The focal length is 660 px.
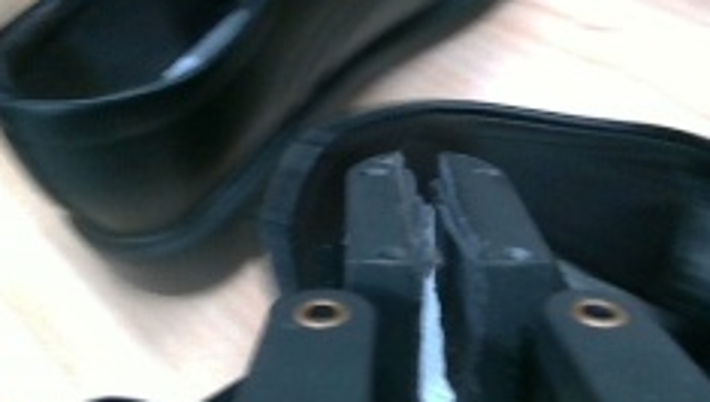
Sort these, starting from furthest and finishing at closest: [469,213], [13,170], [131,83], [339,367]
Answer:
[13,170]
[131,83]
[469,213]
[339,367]

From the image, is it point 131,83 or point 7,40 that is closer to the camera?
point 7,40

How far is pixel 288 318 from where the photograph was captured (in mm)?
71

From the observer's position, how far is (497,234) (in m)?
0.083

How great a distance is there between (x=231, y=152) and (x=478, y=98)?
0.329ft

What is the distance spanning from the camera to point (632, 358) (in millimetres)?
64

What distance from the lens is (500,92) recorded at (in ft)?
0.827

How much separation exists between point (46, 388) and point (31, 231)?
7.2 centimetres

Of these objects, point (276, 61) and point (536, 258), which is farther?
point (276, 61)

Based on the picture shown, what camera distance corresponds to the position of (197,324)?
242 mm

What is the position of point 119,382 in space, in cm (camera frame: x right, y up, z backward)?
(-8.4, -6.5, -24.0)

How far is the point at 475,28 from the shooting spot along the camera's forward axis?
0.269 m

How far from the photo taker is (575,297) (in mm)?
74

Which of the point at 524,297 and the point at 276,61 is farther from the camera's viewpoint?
the point at 276,61

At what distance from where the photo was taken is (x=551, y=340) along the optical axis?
0.070 meters

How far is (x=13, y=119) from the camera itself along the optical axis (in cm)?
17.9

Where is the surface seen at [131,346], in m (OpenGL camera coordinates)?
(-0.082, -0.053, -0.245)

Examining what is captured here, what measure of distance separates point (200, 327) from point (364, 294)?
175 mm

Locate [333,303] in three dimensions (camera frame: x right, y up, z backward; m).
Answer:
(-0.002, -0.011, -0.073)

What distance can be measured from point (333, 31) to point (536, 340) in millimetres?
160

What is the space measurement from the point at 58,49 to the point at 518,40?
170 mm

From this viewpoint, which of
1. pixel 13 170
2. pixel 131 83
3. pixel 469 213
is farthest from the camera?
pixel 13 170

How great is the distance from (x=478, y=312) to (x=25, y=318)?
0.237 meters
